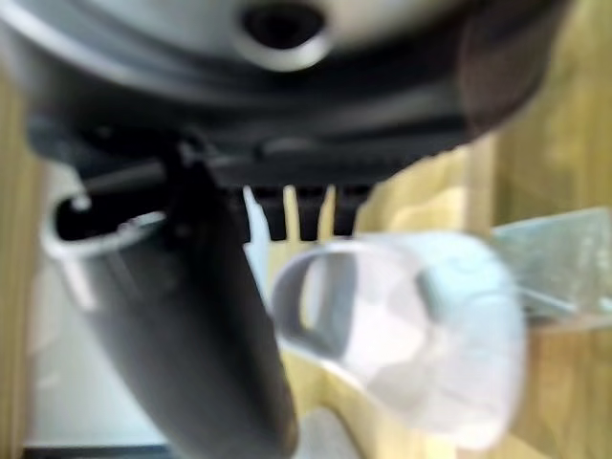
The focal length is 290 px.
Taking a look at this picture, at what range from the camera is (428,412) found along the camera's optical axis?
0.13 m

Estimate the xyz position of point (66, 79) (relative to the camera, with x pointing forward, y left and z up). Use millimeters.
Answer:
(44, 36, 24)

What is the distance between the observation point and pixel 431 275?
0.12 m

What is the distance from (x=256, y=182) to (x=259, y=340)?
4.3 cm

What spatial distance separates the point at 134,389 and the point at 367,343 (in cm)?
13.3

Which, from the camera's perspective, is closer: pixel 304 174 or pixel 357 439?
pixel 304 174

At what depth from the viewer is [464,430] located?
0.12 m

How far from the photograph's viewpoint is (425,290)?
5.02 inches

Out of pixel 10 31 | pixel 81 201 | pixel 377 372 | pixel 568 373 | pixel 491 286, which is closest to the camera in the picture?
pixel 10 31

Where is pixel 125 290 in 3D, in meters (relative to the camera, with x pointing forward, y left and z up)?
(0.057, 0.035, -0.010)

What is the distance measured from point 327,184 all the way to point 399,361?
119 mm

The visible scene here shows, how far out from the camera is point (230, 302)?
0.07 meters

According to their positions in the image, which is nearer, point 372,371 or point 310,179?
point 310,179

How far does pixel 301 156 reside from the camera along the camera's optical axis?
60 mm

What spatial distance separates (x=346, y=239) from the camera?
5.58 inches

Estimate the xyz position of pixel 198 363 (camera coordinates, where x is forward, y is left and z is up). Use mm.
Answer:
(69, 26, -30)

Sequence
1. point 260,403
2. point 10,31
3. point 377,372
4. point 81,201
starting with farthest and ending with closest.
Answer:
point 377,372, point 260,403, point 81,201, point 10,31

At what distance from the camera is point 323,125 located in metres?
0.05

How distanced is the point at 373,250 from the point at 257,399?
7.9cm

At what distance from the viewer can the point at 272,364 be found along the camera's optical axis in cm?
8.7

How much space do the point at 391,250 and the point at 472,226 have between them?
0.05m

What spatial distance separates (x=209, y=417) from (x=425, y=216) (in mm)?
149

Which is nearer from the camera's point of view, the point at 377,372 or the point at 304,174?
the point at 304,174
